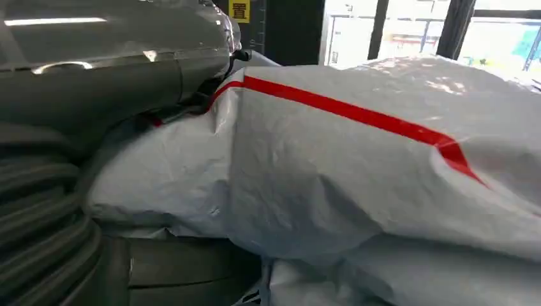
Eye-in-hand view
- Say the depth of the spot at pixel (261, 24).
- The depth is 23.8 centimetres.
